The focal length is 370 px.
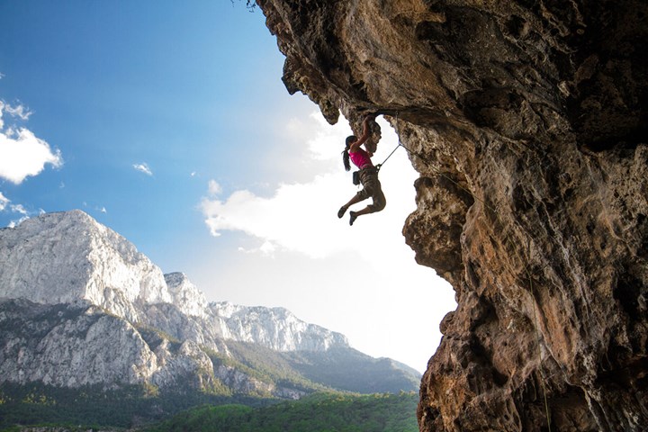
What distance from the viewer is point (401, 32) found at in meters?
5.20

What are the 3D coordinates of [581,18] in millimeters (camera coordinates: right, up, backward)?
(2537, 1944, -3672)

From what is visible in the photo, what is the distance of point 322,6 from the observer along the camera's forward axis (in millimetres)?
6238

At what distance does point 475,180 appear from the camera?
7.20 metres

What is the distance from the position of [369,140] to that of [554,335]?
5561 millimetres

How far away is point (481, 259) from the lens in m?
8.02

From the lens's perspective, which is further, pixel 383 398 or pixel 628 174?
pixel 383 398

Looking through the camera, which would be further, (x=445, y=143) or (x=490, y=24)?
(x=445, y=143)

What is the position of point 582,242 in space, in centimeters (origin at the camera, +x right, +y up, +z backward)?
(363, -37, -524)

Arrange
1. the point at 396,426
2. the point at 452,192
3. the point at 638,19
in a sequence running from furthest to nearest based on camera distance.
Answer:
the point at 396,426, the point at 452,192, the point at 638,19

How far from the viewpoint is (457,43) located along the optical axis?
488 cm

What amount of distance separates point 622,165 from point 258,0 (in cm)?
820

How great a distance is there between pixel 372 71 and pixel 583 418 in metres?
7.03

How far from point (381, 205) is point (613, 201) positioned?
448 centimetres

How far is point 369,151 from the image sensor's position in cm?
937

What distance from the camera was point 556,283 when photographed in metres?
5.92

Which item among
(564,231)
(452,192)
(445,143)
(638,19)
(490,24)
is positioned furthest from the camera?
(452,192)

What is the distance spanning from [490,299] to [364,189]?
3.77 m

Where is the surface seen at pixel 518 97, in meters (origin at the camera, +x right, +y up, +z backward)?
(2.73, 1.66, -5.22)

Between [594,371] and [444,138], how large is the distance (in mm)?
4541

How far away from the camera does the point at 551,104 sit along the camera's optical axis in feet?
15.6

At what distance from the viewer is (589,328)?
531 cm

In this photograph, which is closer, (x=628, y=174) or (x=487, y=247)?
(x=628, y=174)
